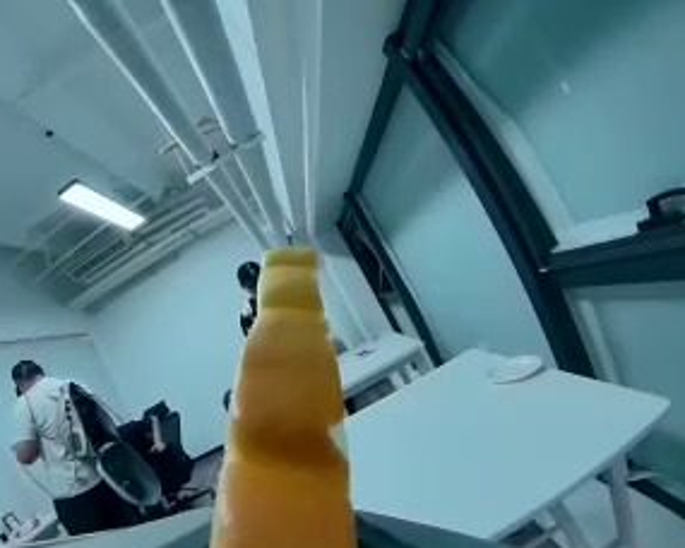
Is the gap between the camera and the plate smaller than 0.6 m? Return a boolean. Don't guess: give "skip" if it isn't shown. False
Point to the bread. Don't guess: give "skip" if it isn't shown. skip
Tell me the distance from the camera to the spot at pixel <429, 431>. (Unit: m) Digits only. 0.83
